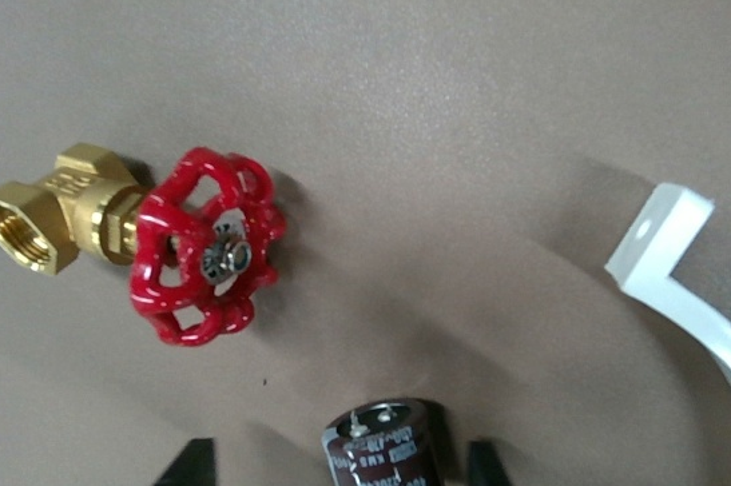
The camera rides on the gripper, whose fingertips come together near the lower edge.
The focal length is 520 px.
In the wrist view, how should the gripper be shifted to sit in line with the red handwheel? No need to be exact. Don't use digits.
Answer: left three centimetres / up seven centimetres
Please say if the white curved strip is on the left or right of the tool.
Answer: right
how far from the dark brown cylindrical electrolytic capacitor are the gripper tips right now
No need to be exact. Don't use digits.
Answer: four centimetres
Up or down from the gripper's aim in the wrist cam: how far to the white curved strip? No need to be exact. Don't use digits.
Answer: up eight centimetres
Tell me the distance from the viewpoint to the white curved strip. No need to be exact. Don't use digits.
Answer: eleven centimetres
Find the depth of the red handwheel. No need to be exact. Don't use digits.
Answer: thirteen centimetres
